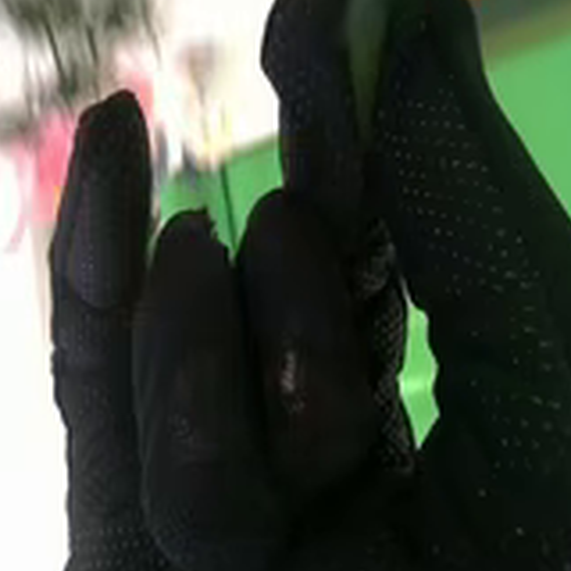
Prompt: how much further back is the point at (547, 58) compared to the point at (69, 62)
I need it in millimeters. No need to be exact.
Response: 341

Prompt: how much further back is the point at (41, 380) compared to the point at (526, 66)
I need it in millimeters. No need to be exact.
Response: 2194

Prompt: how much further back is the point at (30, 387) compared to the point at (201, 512)
I need it in millimeters. No need to be exact.
Response: 2592

